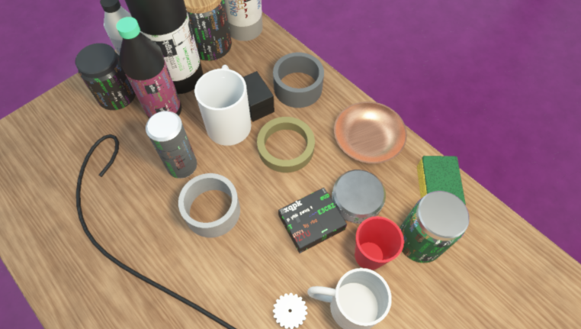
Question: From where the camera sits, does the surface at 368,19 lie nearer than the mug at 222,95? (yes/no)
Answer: No.

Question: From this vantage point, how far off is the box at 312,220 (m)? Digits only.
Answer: 0.676

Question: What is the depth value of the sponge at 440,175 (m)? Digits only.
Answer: 0.700

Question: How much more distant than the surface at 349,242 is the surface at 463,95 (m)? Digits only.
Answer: 1.016

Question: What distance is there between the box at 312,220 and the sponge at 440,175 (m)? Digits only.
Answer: 0.222

